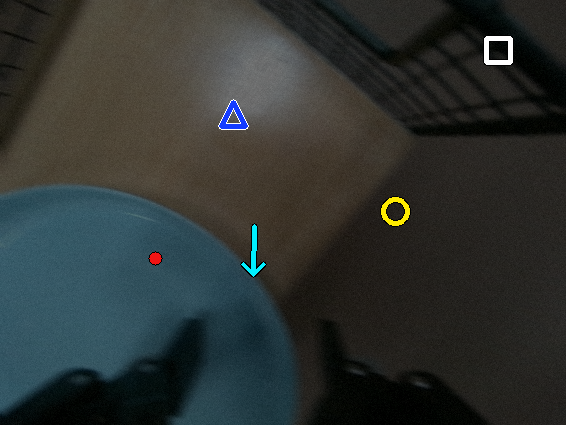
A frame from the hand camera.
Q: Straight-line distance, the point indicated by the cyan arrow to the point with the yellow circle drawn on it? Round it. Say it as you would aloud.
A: eight inches
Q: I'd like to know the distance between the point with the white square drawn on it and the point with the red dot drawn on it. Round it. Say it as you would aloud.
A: six inches
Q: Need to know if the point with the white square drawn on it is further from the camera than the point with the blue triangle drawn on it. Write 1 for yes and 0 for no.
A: 0
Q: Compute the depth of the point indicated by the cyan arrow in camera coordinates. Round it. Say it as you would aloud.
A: six inches
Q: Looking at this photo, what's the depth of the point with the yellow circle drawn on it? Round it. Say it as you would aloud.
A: twelve inches
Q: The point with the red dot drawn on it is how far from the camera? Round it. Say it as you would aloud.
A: six inches
